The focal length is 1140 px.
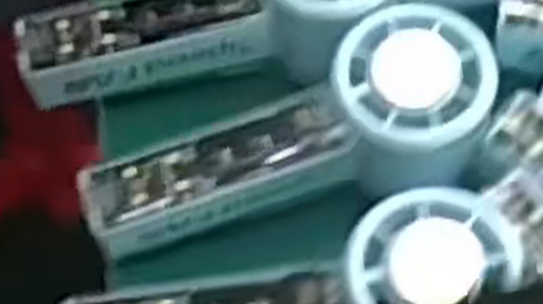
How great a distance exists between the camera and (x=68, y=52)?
43.3 centimetres

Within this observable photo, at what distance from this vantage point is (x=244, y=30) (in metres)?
0.441

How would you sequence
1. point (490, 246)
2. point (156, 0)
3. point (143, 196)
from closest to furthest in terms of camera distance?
point (490, 246), point (143, 196), point (156, 0)

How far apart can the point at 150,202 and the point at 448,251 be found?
0.108 metres

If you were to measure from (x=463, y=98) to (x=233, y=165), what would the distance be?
85mm

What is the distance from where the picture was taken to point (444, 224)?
1.211ft

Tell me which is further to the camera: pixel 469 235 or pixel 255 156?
pixel 255 156

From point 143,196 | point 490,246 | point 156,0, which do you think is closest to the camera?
point 490,246

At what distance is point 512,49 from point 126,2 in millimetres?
153

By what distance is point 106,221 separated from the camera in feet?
1.301

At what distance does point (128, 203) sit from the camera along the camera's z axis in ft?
1.327

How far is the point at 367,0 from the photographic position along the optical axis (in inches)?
16.47

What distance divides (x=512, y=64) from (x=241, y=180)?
122 millimetres

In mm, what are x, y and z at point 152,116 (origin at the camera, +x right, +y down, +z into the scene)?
(-49, -15, 468)

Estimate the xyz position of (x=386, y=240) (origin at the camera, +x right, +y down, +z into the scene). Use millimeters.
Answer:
(37, 29, 368)

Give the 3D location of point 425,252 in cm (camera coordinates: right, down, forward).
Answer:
(4.9, 3.2, 36.1)

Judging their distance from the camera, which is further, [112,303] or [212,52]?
[212,52]

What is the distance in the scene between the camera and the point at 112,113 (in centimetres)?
46.1

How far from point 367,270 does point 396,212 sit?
2.3 centimetres

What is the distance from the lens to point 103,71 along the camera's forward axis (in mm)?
438

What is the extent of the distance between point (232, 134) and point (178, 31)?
0.050 metres

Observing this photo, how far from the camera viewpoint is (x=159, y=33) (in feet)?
1.414

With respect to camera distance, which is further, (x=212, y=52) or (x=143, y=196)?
(x=212, y=52)
